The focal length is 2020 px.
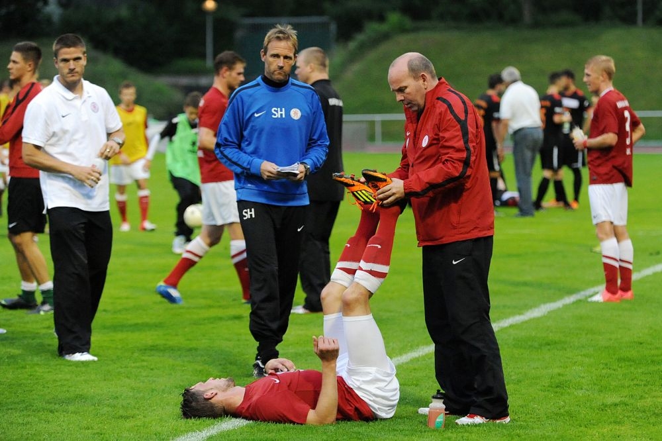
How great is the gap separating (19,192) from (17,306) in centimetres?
148

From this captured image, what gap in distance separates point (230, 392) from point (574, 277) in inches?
459

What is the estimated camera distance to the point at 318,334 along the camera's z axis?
678 inches

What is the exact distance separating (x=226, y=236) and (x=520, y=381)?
18.6 m

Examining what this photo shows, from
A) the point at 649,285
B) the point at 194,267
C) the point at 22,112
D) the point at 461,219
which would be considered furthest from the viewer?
the point at 194,267

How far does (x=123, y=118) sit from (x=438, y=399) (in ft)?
72.0

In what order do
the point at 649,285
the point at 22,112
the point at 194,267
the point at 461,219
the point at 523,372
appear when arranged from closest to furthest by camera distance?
the point at 461,219 < the point at 523,372 < the point at 22,112 < the point at 649,285 < the point at 194,267

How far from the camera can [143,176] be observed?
1296 inches

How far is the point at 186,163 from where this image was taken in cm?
2839

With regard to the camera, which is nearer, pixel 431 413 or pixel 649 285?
pixel 431 413

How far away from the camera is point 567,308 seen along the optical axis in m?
19.2

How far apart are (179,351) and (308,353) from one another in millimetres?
1060

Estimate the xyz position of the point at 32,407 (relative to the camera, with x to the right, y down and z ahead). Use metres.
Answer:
(-1.86, 1.17, 12.56)

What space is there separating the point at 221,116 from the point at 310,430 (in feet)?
27.9

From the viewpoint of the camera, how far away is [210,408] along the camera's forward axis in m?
11.7

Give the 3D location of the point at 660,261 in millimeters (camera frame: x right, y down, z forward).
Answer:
(4084, 505, 25000)

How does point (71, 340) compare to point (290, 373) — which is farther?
point (71, 340)

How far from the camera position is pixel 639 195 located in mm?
42250

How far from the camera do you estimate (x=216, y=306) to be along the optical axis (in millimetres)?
19984

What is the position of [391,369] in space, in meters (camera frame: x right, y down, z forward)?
(0.35, 0.86, 11.56)

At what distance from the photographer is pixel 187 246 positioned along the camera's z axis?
2053cm

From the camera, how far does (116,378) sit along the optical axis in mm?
14102

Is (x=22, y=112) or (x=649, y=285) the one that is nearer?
(x=22, y=112)
